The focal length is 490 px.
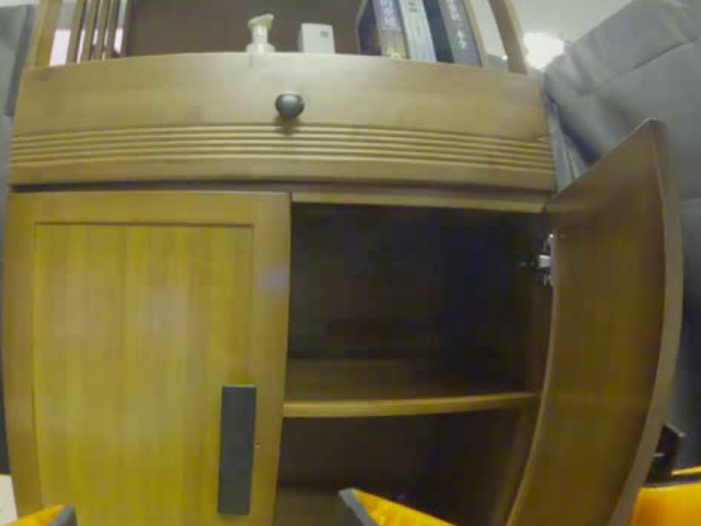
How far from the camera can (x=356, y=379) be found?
1.989 feet

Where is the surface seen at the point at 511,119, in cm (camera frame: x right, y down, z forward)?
(18.8, -17.3, 49.4)

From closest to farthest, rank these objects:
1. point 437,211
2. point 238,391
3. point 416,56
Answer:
point 238,391 < point 437,211 < point 416,56

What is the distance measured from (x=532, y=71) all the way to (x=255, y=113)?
0.340 metres

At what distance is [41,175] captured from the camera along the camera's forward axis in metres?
0.401

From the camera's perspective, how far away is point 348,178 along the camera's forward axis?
0.460m

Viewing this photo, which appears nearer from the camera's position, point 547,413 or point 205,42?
point 547,413

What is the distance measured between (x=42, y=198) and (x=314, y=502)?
71.1 cm

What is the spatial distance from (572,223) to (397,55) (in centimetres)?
36.4

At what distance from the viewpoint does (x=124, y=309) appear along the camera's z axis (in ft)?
1.363

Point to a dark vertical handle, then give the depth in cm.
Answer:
(237, 449), 40.2 cm

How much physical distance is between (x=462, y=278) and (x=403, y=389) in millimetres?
273

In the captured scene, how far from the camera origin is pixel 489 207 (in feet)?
1.628

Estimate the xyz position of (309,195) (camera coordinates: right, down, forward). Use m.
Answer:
(-0.037, -0.074, 0.459)

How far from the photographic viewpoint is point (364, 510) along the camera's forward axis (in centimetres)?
13.8

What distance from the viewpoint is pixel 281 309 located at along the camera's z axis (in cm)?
44.5

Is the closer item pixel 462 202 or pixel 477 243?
pixel 462 202

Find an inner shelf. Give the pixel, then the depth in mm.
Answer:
(410, 398), 503 mm

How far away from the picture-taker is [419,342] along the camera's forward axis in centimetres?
85.3

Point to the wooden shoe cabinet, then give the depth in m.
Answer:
[275,142], 0.449 m
